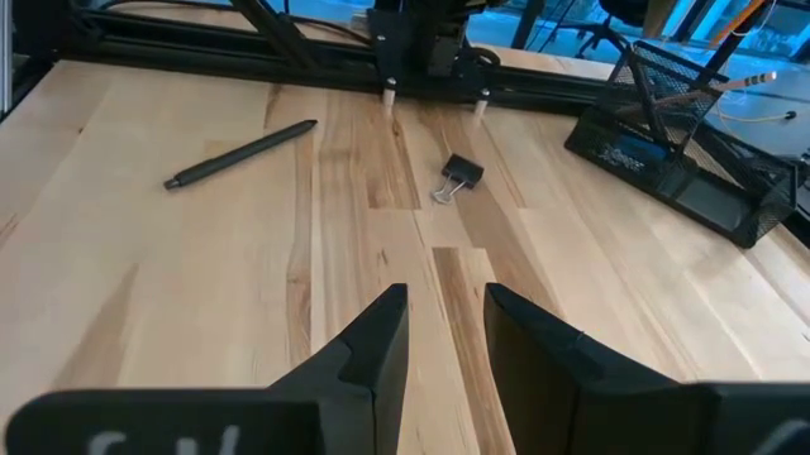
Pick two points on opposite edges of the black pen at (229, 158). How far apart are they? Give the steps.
Actual span: about 14.1 cm
Edge pixels: (164, 186), (317, 121)
Span in the image = sqrt((317 - 164)^2 + (186 - 121)^2) = 166 px
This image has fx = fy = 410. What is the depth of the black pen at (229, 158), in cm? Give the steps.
Distance from the camera = focal length * actual span / span in the image = 410 * 14.1 / 166 = 34.8 cm
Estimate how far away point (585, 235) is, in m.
0.356
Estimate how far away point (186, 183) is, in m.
0.298
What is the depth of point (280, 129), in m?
0.369
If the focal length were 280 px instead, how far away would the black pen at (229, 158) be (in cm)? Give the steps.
Distance from the camera = focal length * actual span / span in the image = 280 * 14.1 / 166 = 23.8 cm
